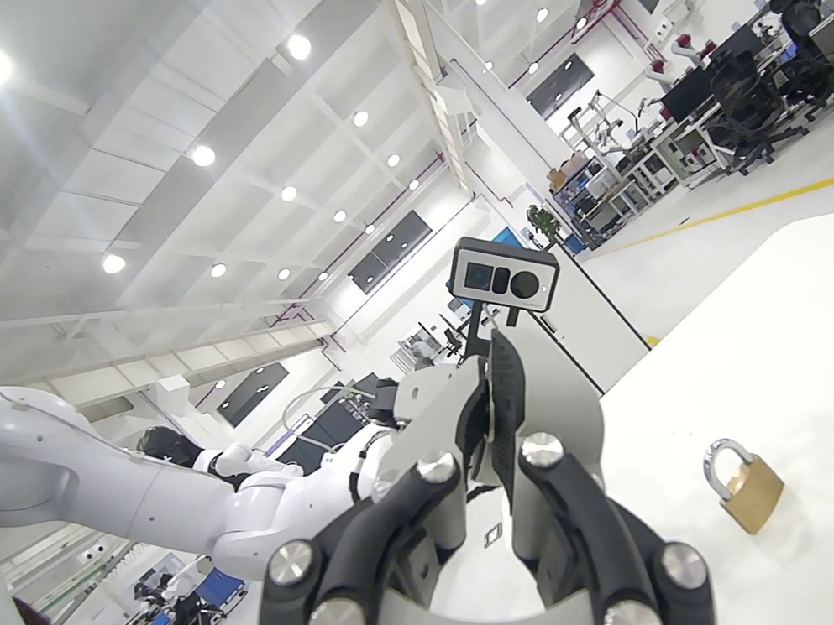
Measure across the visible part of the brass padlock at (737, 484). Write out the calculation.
Real size ≈ 4.1 cm
Edges: (720, 502), (763, 460)
Size in pixels = sqrt((763 - 720)^2 + (502 - 460)^2) = 60 px
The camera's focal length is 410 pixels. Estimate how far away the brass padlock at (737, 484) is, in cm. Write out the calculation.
Depth = focal length * real size / size in pixels = 410 * 4.1 / 60 = 28.0 cm
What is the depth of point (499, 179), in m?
5.85
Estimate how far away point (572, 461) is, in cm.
8.3
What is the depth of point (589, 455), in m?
0.09
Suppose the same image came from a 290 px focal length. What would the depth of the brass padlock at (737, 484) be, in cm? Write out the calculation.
Depth = focal length * real size / size in pixels = 290 * 4.1 / 60 = 19.8 cm
